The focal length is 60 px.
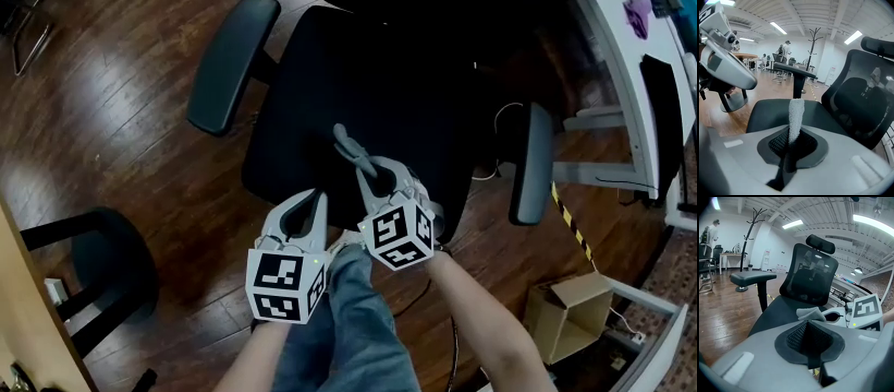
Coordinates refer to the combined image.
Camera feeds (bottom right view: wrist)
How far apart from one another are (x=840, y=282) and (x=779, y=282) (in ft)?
6.609

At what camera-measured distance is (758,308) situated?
2.779 ft

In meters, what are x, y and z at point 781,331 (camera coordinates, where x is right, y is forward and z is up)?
(-0.022, 0.073, -0.051)

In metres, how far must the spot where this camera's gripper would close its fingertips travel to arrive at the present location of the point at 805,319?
0.088

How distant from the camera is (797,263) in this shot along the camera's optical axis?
1.612 ft

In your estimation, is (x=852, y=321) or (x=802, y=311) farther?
(x=802, y=311)

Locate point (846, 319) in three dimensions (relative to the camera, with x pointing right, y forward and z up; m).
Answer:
(0.122, 0.103, -0.063)

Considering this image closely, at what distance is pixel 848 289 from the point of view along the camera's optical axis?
0.484 m

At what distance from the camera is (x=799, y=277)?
50.0 centimetres

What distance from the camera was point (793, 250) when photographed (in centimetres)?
48.7

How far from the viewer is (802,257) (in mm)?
494

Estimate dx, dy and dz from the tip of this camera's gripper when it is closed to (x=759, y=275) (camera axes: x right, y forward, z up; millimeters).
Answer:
(-154, 69, 112)

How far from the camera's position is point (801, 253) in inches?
19.39

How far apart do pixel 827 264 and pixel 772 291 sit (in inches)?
53.42

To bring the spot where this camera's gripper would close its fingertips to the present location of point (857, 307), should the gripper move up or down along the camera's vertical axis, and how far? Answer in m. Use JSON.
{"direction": "up", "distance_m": 0.020}

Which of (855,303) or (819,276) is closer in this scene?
(855,303)

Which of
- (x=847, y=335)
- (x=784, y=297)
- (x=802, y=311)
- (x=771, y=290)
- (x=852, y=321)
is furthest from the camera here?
(x=771, y=290)

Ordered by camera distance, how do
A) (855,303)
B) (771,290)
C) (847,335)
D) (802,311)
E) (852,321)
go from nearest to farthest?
(847,335) < (852,321) < (855,303) < (802,311) < (771,290)

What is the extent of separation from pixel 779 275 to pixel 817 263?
9.955 ft

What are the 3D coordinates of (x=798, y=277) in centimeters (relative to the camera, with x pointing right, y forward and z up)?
(1.3, 49.8, 14.7)

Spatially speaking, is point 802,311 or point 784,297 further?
point 784,297

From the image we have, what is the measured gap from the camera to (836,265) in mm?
503

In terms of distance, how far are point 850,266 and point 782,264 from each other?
5.630 meters

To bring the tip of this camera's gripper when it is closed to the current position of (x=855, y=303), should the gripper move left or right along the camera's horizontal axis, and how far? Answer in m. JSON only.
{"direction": "right", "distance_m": 0.113}

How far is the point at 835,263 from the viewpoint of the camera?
1.648 feet

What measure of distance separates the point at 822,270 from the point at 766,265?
345.2 cm

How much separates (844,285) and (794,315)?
0.624 m
